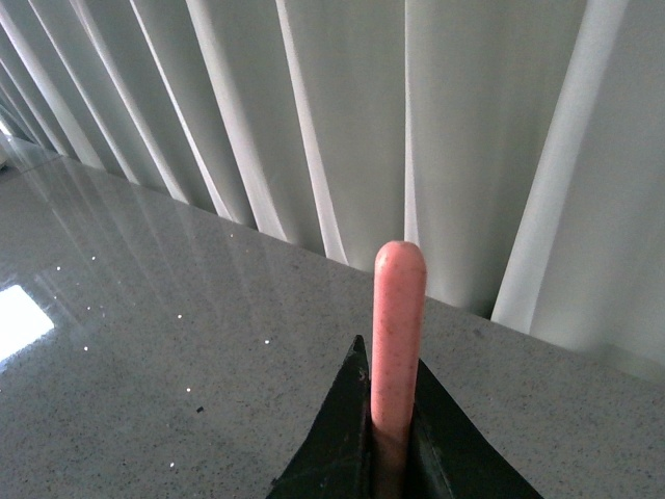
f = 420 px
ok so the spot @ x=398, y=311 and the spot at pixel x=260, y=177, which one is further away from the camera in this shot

the spot at pixel x=260, y=177

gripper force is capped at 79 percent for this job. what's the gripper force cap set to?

the gripper force is capped at 79 percent.

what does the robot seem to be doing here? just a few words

holding up a pink stick

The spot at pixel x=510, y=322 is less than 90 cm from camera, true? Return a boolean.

true

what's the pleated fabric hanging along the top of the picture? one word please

curtain

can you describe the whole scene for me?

a pink rod with a rounded tip stands upright between dark gripper fingers at the bottom of the view. behind it is a shiny grey speckled surface, with pale pleated curtains running along its far edge. a bright patch of light reflects off the surface on the left.

